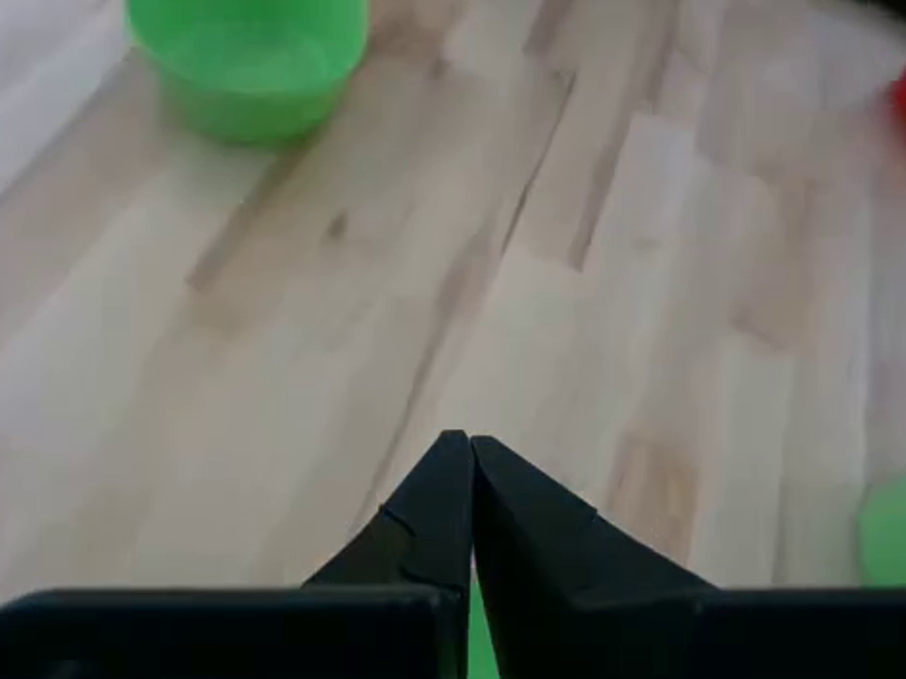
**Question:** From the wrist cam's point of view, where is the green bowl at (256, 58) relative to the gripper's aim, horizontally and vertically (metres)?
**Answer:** left 0.097 m and up 0.091 m

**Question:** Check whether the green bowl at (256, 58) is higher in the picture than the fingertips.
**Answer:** yes

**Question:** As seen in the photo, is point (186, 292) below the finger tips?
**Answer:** no

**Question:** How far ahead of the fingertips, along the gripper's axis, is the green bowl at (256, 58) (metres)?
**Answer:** ~0.276 m

